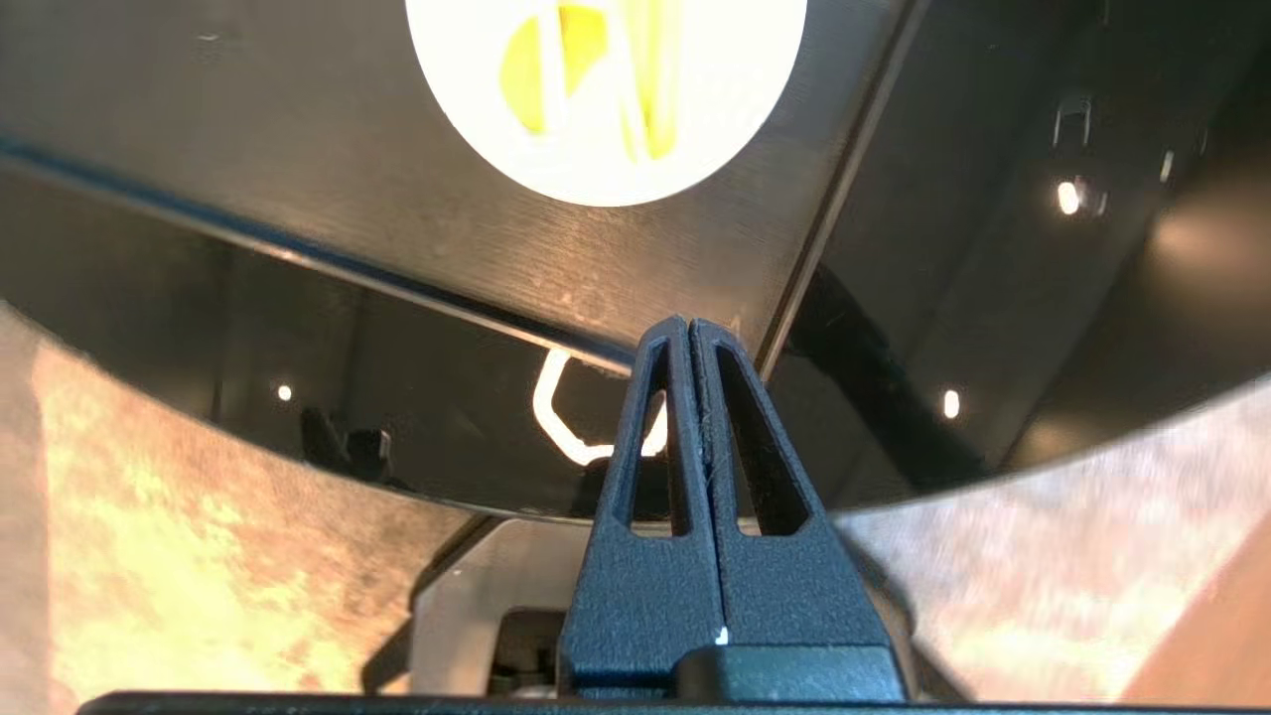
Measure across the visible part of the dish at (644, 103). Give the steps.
True size ≈ 10.6 cm
Endpoints: (439, 103), (775, 103)
Size in the image = 775 - 439 = 336 px
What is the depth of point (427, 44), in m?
0.20
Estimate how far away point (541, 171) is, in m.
0.21
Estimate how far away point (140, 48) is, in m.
0.25
